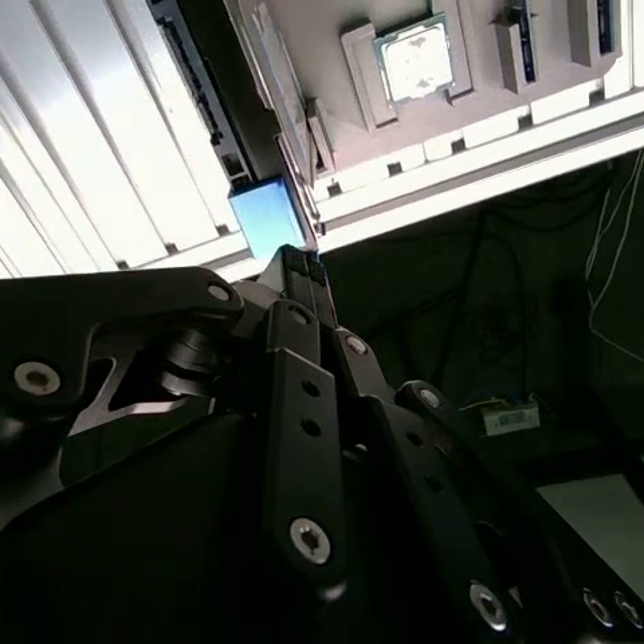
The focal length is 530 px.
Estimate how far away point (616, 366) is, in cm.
142.0
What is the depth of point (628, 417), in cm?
151.4
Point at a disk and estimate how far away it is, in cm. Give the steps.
Position in the image: (264, 219)
Endpoints: (242, 231), (294, 211)
Size in the image = √((294 - 242)² + (231 - 211)²) = 56 px
Real size ≈ 2.0 cm
Distance = focal length · real size / size in the image = 530 · 2.0 / 56 = 18.9 cm
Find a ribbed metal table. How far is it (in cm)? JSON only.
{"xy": [35, 149], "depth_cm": 33.8}
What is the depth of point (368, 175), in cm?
33.7
